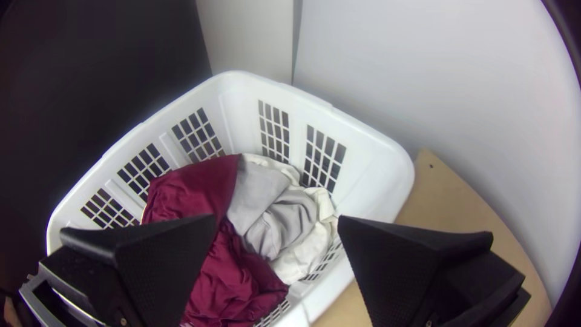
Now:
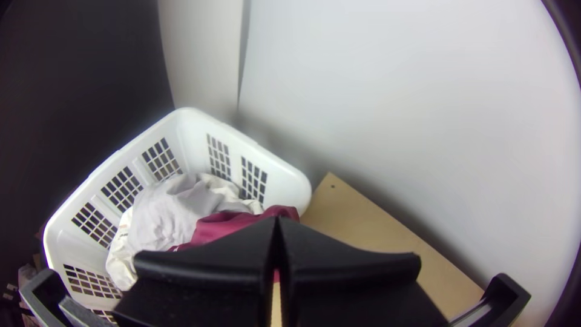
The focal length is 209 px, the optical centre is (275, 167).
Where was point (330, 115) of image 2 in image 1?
[412, 79]
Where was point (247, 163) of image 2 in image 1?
[315, 134]
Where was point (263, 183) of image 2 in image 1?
[338, 162]
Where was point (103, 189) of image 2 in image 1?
[120, 172]
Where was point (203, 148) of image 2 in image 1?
[252, 122]
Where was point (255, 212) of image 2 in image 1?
[322, 204]
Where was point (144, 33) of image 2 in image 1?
[178, 10]
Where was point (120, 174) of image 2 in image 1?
[142, 153]
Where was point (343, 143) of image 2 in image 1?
[428, 115]
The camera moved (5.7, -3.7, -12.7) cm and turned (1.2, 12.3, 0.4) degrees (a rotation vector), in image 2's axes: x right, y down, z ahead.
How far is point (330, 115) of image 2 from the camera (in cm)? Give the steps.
Match in image 1: (412, 79)
Lens distortion: too large to triangulate
Depth by eye ≈ 49.8 cm
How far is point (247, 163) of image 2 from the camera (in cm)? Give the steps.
Match in image 1: (315, 134)
Lens distortion: small
With the camera's turn undone = (315, 134) rotated by (-1.2, -12.3, -0.4) degrees = (269, 139)
Parallax in y = 139 - 163 = -24 px
Pixels from centre = 139 - 167 = -28 px
Depth = (focal length * move down - pixels from centre * move ahead) / parallax = (209 * (-3.7) - (-28) * (-12.7)) / (-24) = (-773.3 - 355.6) / (-24) = -1128.9 / (-24) = 47.0 cm
